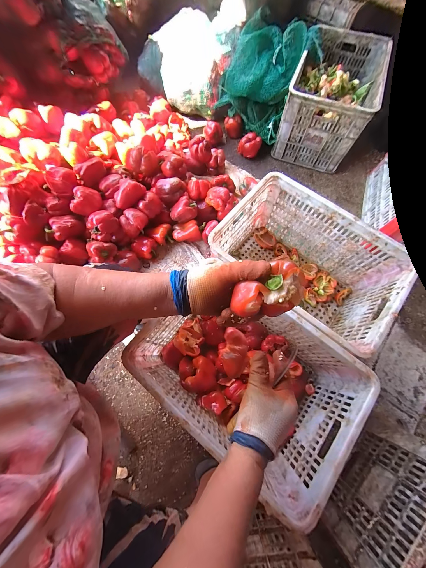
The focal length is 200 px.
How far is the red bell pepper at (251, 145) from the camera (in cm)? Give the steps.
Opposite edges: (255, 133), (242, 156)
Real size ≈ 13.8 cm
Size in the image = √((255 - 242)² + (156 - 133)²) = 26 px
Distance = focal length × real size / size in the image = 200 × 13.8 / 26 = 106.2 cm
